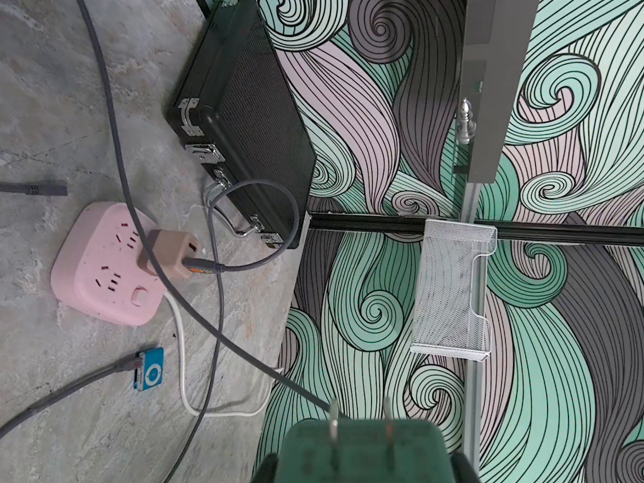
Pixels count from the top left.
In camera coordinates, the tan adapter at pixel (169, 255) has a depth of 14.2 inches.
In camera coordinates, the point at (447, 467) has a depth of 2.8 inches.
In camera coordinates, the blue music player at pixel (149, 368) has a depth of 16.1 inches.
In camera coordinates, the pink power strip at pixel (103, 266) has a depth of 13.3 inches.
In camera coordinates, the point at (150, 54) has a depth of 16.7 inches.
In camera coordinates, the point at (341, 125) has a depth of 26.6 inches.
